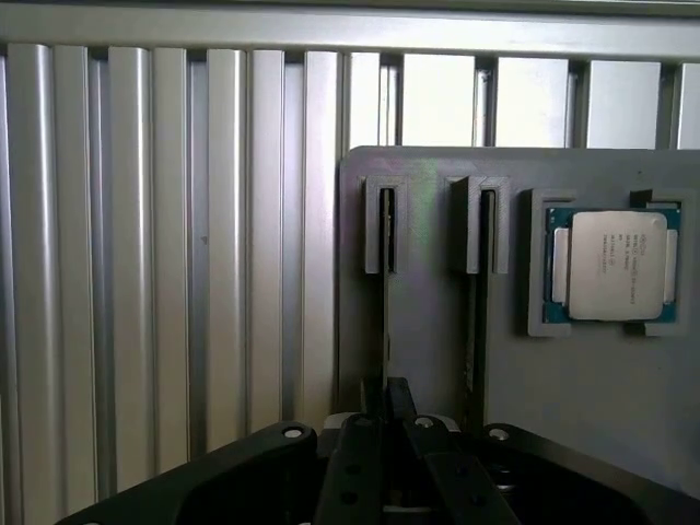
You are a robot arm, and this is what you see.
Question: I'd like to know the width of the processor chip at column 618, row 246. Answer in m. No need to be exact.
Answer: 0.04 metres.

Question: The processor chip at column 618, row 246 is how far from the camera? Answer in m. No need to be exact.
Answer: 0.16 metres.

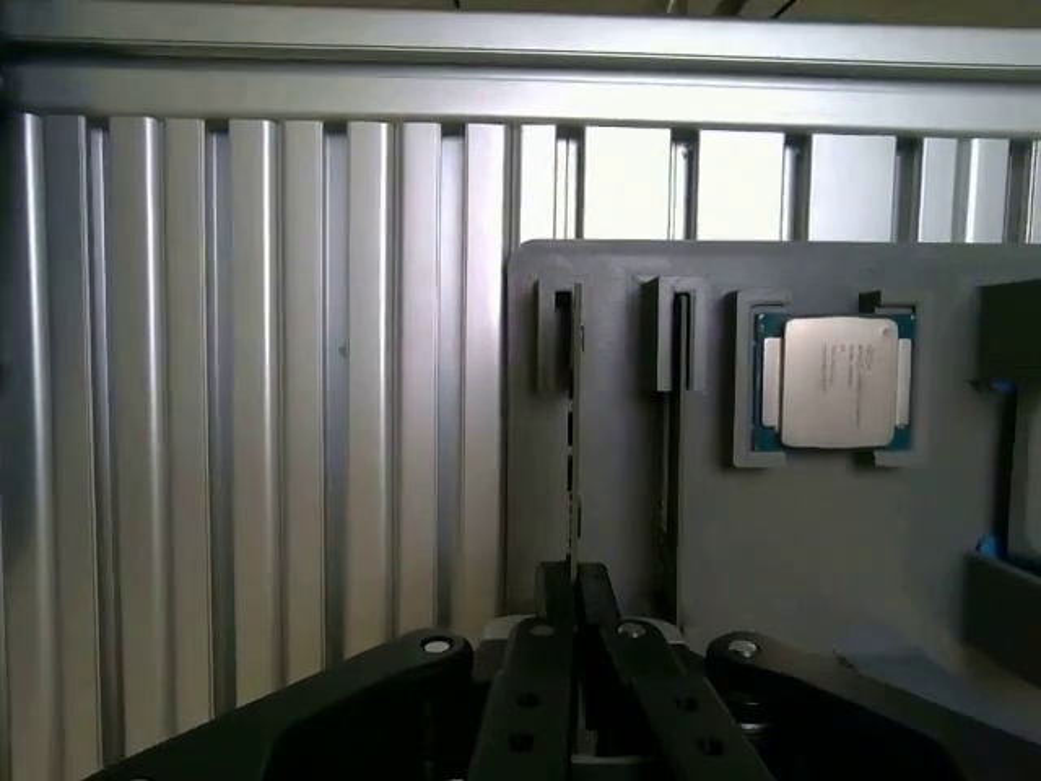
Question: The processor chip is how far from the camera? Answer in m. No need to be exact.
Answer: 0.20 metres.

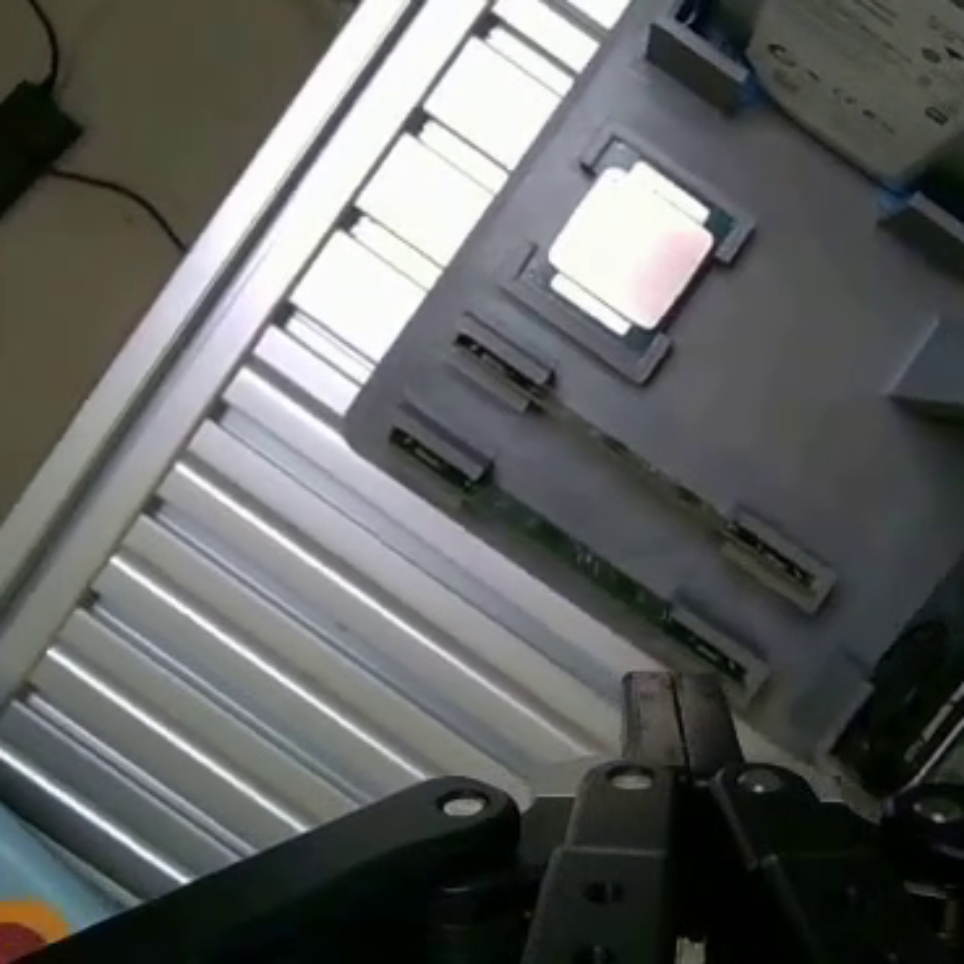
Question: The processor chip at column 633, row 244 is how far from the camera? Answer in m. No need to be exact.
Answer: 0.33 metres.

